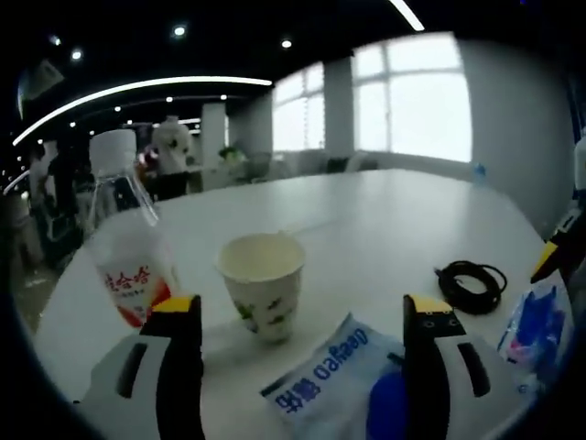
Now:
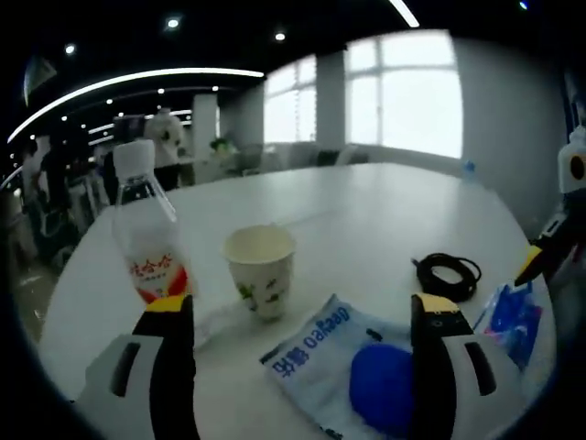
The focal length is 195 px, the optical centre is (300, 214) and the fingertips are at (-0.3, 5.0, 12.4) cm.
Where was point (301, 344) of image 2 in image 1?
[310, 375]
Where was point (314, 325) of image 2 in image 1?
[326, 353]
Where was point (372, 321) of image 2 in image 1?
[394, 343]
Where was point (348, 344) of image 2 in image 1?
[366, 372]
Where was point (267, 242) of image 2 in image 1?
[272, 252]
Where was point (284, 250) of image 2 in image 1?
[292, 262]
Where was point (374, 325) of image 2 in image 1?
[396, 349]
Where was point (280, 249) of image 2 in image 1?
[288, 260]
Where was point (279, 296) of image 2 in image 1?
[285, 317]
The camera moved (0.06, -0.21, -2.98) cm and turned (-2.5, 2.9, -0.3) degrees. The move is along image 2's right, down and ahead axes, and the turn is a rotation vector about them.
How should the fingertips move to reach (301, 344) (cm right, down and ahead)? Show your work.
In image 1: (310, 375)
Lens distortion: too large to triangulate
Depth by eye ≈ 12.8 cm
Right of the camera ≈ 0.0 cm
Down from the camera ≈ 10.2 cm
Offset = (right, down, depth) - fingertips = (0.0, 10.2, 12.8) - (-0.3, 5.0, 12.4) = (0.3, 5.2, 0.4) cm
Between the fingers? no
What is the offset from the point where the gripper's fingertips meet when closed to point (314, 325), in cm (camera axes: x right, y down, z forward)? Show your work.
In image 1: (326, 353)
Lens distortion: too large to triangulate
Depth by eye ≈ 14.4 cm
Right of the camera ≈ 1.2 cm
Down from the camera ≈ 9.3 cm
Offset = (right, down, depth) - fingertips = (1.2, 9.3, 14.4) - (-0.3, 5.0, 12.4) = (1.5, 4.3, 2.0) cm
Between the fingers? no
